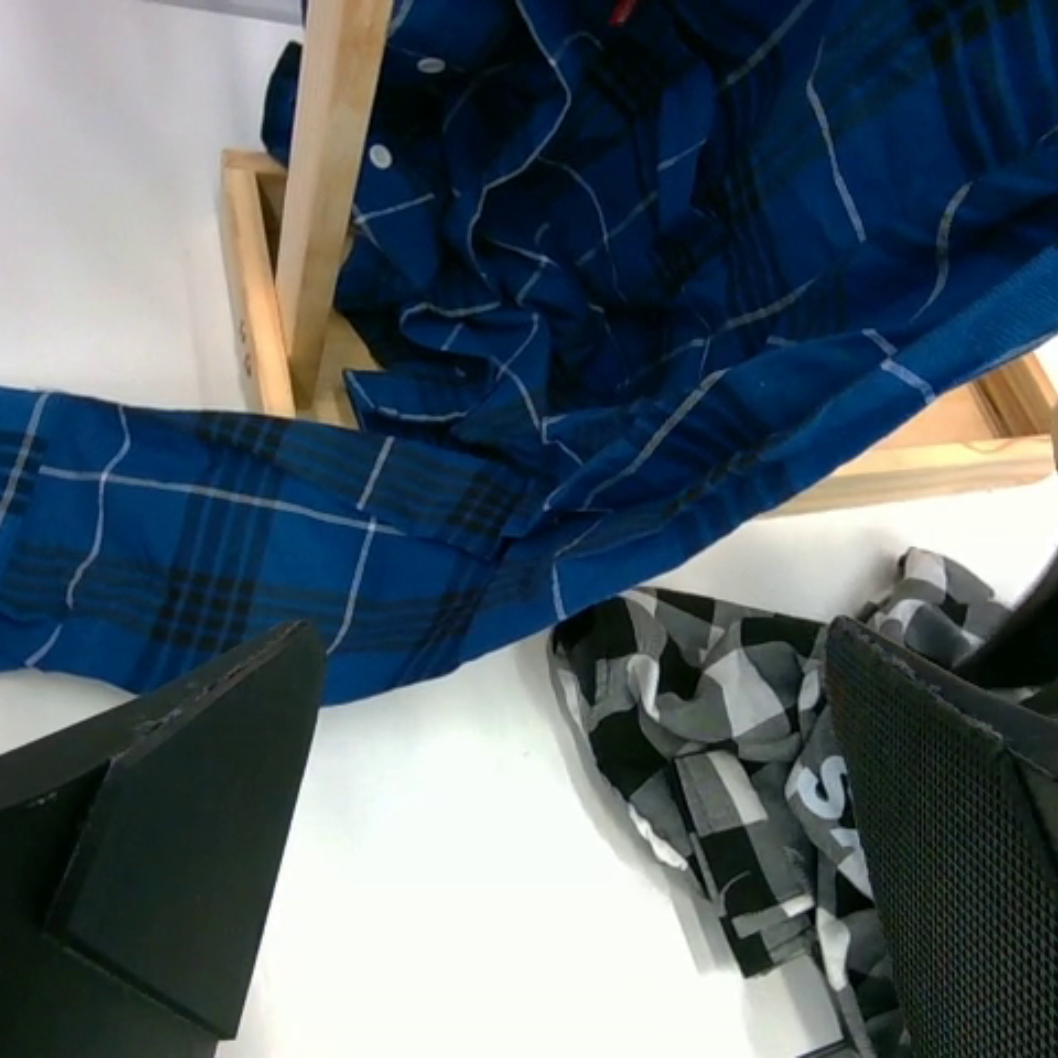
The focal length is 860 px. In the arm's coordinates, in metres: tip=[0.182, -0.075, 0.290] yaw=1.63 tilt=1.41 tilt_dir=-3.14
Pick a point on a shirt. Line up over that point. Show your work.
Shirt: at (770, 728)
Going straight down, the gripper lands at: (353, 874)
Error right in the picture ≈ 0.196 m
Error up in the picture ≈ 0.078 m
Picture right, in the arm's axes = (cos(yaw), sin(yaw)) = (cos(1.63), sin(1.63)) = (-0.059, 0.998)
Picture up, in the arm's axes = (-sin(yaw), cos(yaw)) = (-0.998, -0.059)
Move = error right · picture right + error up · picture up = 0.196 · (-0.059, 0.998) + 0.078 · (-0.998, -0.059) = (-0.089, 0.191) m
New position = tip + move = (0.182, -0.075) + (-0.089, 0.191) = (0.093, 0.116) m
Distance to move = √((-0.089)² + 0.191²) = 0.211 m
Lined up before moving (within 0.02 m)? 0.211 ≥ 0.02, so no
